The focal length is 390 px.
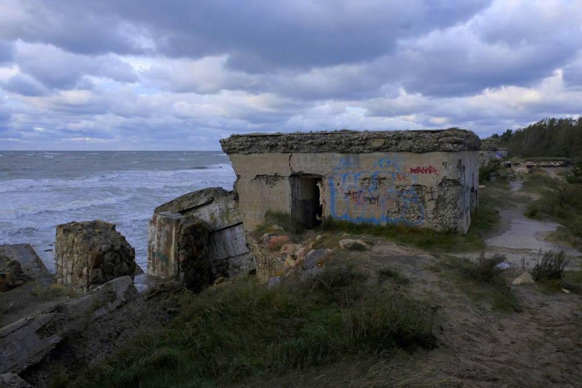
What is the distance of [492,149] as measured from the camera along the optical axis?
2342 centimetres

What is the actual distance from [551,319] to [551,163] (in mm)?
38570

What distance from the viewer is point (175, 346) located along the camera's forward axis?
4.00m

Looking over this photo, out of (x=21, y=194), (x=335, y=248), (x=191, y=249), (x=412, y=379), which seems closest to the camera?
(x=412, y=379)

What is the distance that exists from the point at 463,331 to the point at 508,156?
45.8 m

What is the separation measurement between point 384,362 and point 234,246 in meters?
6.70

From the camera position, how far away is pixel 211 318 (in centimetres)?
433

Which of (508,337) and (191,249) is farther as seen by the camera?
(191,249)

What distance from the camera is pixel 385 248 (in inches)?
279

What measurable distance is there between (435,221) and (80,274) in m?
7.26

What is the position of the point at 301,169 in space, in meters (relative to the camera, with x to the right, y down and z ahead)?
(0.26, -0.59, 9.34)

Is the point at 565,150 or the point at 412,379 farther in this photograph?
the point at 565,150

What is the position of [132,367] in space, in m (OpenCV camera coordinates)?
(-1.48, 1.63, 3.64)

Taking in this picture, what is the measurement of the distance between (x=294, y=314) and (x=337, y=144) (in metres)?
5.35

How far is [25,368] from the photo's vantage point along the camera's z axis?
3.54m

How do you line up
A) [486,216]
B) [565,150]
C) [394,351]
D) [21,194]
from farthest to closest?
[565,150] > [21,194] > [486,216] > [394,351]

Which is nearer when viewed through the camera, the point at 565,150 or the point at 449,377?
the point at 449,377

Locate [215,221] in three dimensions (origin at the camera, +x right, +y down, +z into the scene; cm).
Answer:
(-190, 68, 973)

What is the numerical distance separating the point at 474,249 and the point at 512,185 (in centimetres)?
1430

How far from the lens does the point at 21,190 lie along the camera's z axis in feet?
84.8

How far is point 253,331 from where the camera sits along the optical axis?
13.4 feet

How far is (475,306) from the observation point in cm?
482

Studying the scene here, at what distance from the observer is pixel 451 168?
320 inches
